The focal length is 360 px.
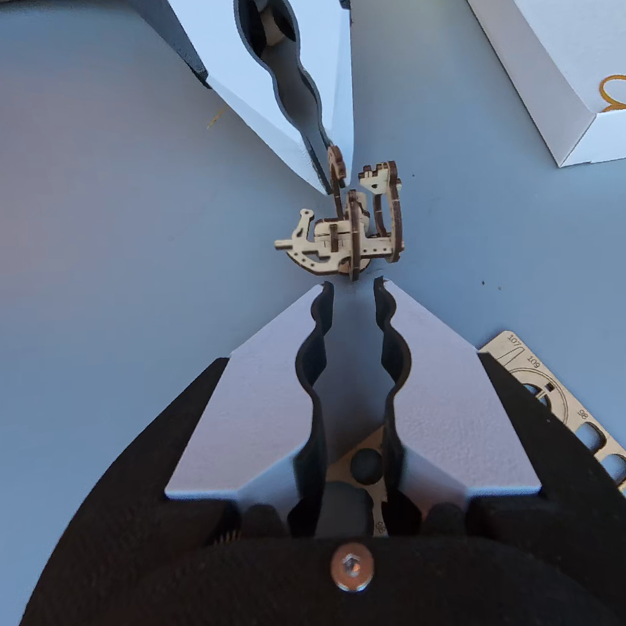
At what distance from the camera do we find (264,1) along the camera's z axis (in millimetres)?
182

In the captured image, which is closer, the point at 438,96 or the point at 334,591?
the point at 334,591

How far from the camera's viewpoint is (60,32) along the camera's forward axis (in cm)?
25.5

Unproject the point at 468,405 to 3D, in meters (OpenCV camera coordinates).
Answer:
(0.035, 0.021, 0.076)

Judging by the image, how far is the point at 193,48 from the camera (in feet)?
0.49

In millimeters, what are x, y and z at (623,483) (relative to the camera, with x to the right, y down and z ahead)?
(120, 66, 122)

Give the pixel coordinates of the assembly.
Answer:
(343,235)

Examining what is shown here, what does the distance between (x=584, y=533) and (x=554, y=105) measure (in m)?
0.21

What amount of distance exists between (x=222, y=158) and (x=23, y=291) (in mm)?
113

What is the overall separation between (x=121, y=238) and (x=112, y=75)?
118 mm

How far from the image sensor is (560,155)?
17.7 cm

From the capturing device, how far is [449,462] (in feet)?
0.21

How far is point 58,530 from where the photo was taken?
0.476 feet

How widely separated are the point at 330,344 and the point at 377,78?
0.17 meters

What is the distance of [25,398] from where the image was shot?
0.544 feet

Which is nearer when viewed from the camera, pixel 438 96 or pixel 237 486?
pixel 237 486

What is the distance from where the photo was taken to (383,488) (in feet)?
0.44
